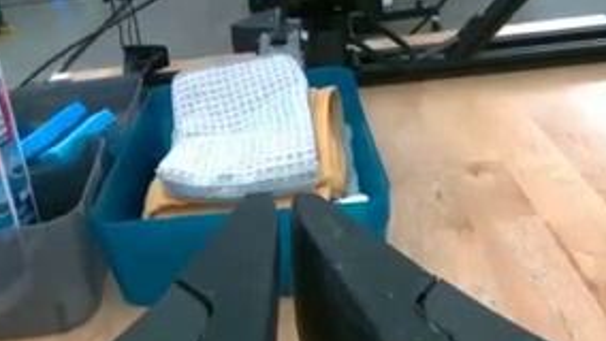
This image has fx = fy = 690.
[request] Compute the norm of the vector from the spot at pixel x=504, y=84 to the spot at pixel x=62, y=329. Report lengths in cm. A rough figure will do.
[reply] The distance is about 51 centimetres.
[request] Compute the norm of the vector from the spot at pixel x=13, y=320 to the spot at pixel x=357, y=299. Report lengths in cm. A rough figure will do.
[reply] The distance is about 40 centimetres.
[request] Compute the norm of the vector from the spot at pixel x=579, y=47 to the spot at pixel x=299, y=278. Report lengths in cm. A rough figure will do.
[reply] The distance is about 74 centimetres.
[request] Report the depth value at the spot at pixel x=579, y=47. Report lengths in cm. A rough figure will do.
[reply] 77 centimetres or so.
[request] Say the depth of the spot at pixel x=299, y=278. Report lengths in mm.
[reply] Somewhere near 99 millimetres.
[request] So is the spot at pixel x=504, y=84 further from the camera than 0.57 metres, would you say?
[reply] yep
